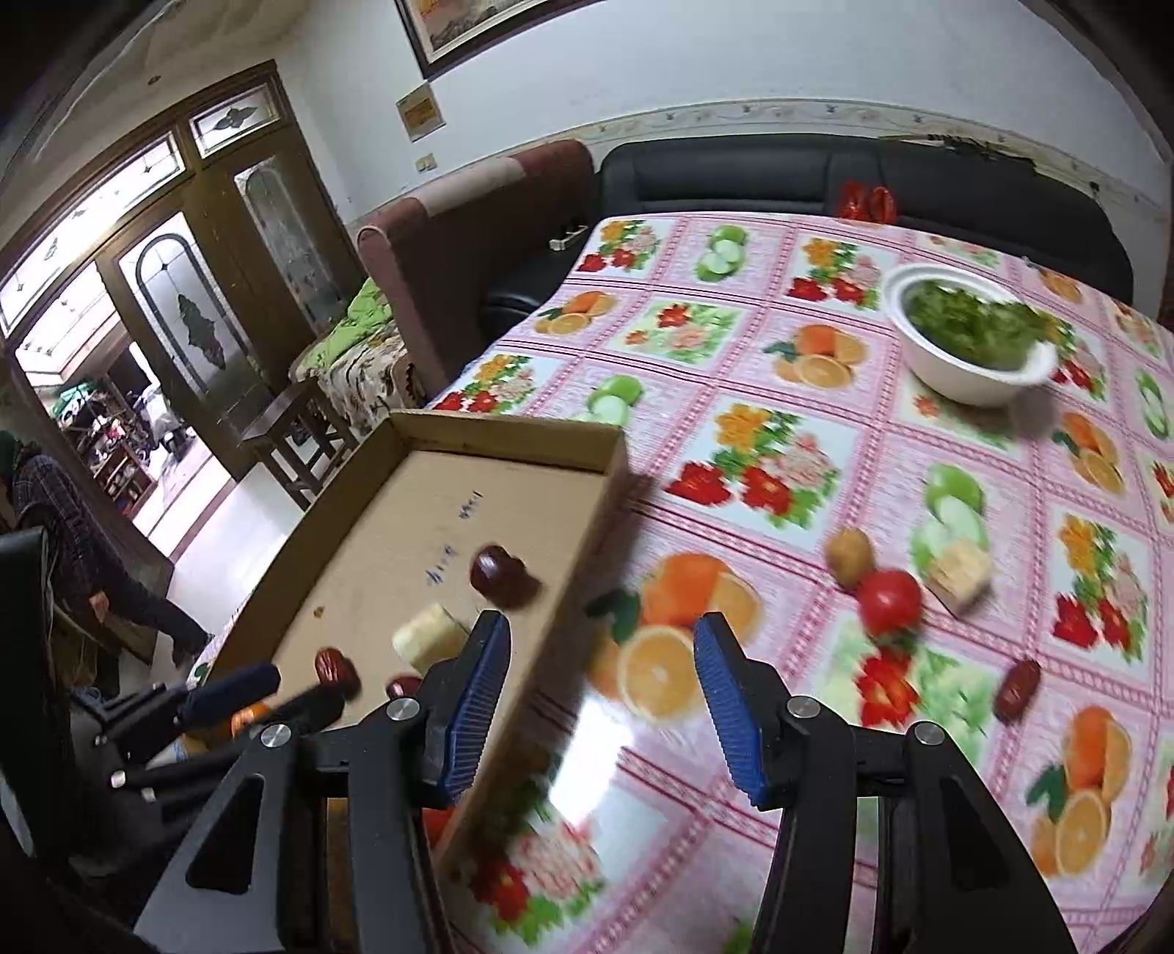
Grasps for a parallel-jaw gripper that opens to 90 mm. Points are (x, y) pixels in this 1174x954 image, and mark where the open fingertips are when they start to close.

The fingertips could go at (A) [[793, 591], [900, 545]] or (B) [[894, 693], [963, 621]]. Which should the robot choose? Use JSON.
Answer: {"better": "A", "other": "misses"}

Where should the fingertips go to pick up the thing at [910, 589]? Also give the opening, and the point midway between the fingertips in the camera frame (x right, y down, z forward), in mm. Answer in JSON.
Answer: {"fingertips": [[823, 665], [902, 534]], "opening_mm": 85, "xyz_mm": [126, 42, 182]}

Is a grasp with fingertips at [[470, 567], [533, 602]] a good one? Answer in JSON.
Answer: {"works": true}

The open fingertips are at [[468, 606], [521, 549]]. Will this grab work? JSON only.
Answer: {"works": true}

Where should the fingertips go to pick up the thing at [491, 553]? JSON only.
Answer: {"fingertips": [[464, 608], [539, 555]]}

